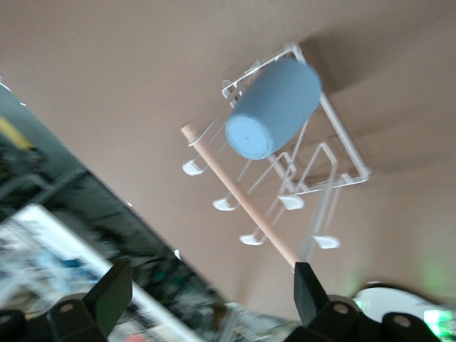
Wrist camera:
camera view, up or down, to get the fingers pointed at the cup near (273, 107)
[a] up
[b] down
[a]
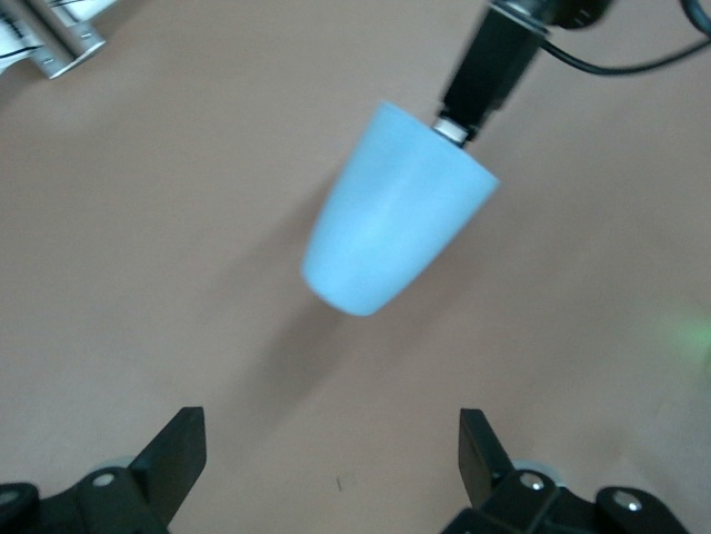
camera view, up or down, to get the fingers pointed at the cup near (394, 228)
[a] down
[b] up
[b]
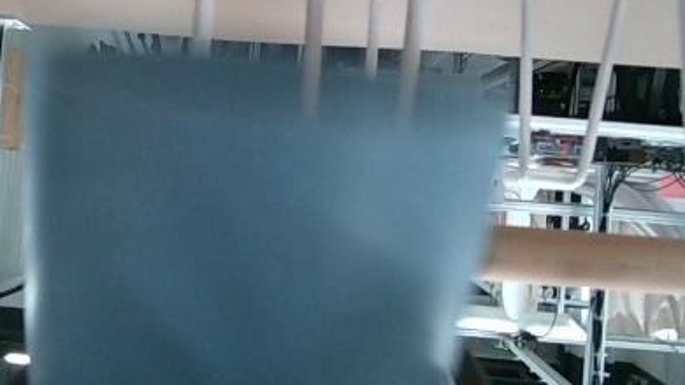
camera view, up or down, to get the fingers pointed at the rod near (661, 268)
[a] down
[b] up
[b]
